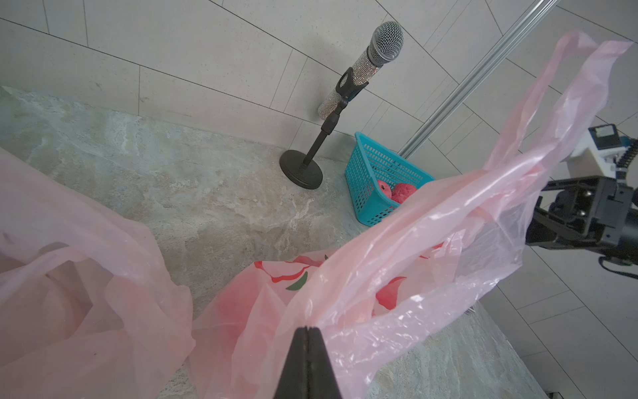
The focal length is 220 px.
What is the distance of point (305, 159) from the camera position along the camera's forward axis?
0.517 meters

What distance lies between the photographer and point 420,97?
0.665 meters

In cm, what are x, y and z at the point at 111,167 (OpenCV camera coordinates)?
(-26.4, -5.0, 29.4)

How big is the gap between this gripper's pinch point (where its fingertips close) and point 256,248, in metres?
0.254

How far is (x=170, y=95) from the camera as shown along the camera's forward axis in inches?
16.07

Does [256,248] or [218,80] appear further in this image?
[218,80]

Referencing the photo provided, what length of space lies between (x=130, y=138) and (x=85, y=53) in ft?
0.454

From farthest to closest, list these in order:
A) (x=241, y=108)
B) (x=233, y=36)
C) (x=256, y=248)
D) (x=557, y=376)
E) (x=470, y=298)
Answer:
(x=557, y=376) > (x=241, y=108) > (x=233, y=36) > (x=256, y=248) > (x=470, y=298)

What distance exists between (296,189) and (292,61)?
245 mm

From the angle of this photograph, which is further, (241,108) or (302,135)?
(302,135)

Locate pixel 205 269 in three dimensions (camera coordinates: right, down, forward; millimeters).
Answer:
(-132, 73, 279)

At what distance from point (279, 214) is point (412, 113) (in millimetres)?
558

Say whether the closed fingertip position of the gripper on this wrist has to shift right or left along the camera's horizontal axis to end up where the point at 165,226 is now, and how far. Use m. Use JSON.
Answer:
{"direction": "left", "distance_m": 0.186}

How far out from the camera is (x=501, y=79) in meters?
0.628

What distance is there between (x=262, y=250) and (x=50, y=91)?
383 millimetres

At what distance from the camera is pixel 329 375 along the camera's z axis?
0.066m

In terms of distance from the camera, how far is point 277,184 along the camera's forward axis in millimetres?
449

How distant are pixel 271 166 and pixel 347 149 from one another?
316 millimetres

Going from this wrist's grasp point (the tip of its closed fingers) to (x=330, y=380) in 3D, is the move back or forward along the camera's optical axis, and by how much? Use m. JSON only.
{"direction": "back", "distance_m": 0.032}

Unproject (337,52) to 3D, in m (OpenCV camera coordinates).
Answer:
(0.055, -0.310, 0.478)

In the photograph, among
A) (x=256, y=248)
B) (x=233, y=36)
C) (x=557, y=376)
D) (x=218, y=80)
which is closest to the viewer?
(x=256, y=248)

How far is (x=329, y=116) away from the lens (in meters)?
0.453

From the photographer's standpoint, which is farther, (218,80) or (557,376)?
(557,376)

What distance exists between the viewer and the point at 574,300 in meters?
0.512

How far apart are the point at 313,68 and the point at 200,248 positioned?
1.347ft

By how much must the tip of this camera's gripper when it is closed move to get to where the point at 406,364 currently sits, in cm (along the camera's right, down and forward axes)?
(15.0, 18.2, 25.6)

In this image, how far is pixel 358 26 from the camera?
17.80 inches
